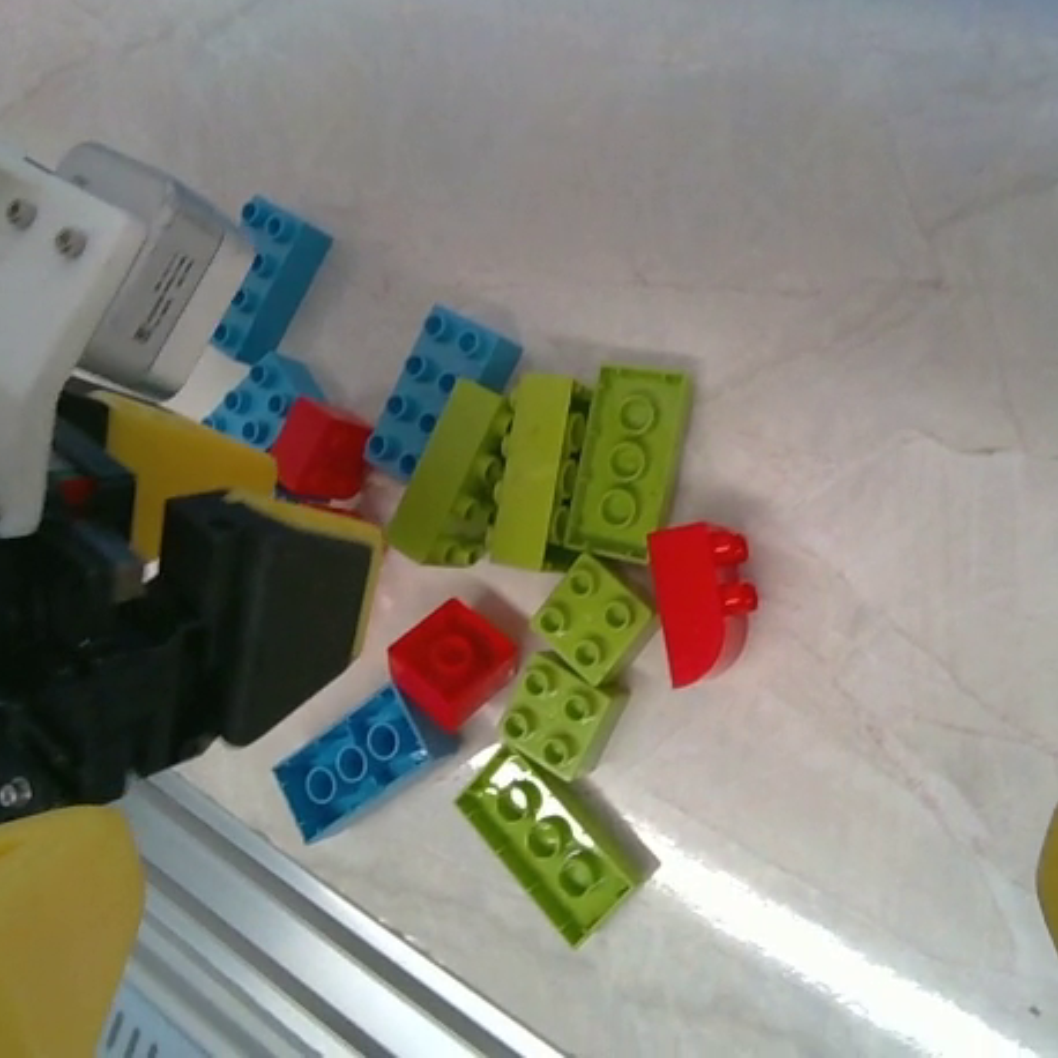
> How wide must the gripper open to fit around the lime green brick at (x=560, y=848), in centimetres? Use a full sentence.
A gripper closing on the lime green brick at (x=560, y=848) needs an opening of about 3.5 cm.
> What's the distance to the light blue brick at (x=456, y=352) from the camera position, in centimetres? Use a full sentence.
The estimated depth of the light blue brick at (x=456, y=352) from the camera is 32.5 cm.
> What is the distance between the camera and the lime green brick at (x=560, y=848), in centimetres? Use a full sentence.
Along the camera's viewing axis, the lime green brick at (x=560, y=848) is 30.0 cm out.
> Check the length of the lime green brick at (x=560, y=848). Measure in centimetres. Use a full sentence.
Based on the photo, the length of the lime green brick at (x=560, y=848) is estimated at 6.3 cm.
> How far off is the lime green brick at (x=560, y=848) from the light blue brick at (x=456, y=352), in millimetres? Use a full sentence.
The Euclidean distance from the light blue brick at (x=456, y=352) to the lime green brick at (x=560, y=848) measures 175 mm.
